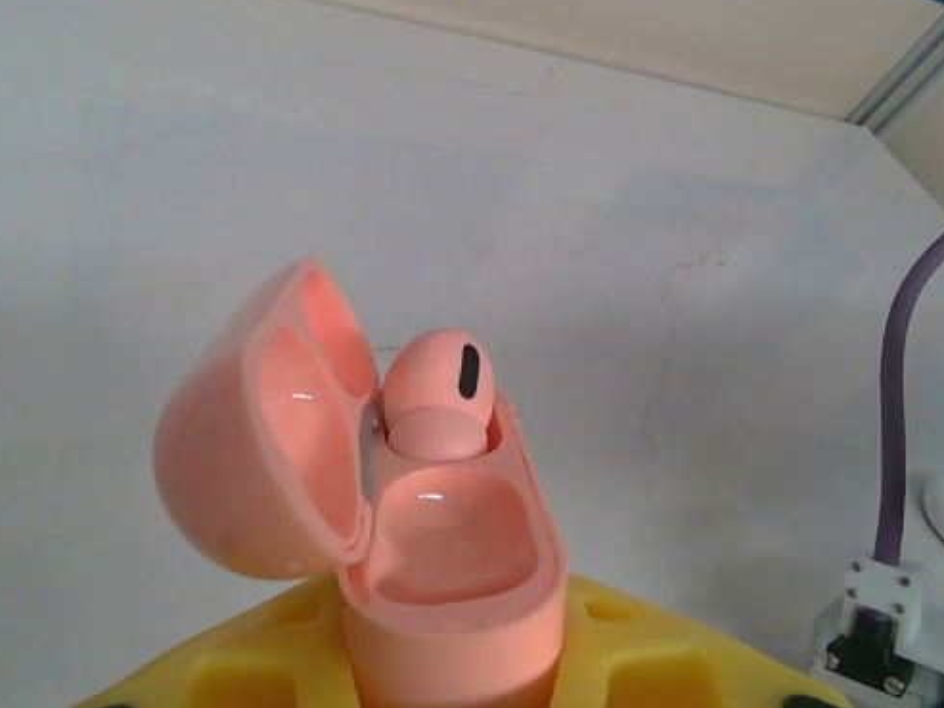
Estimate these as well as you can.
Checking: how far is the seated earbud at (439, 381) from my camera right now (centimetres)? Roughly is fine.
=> 9cm or so.
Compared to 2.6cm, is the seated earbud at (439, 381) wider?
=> no
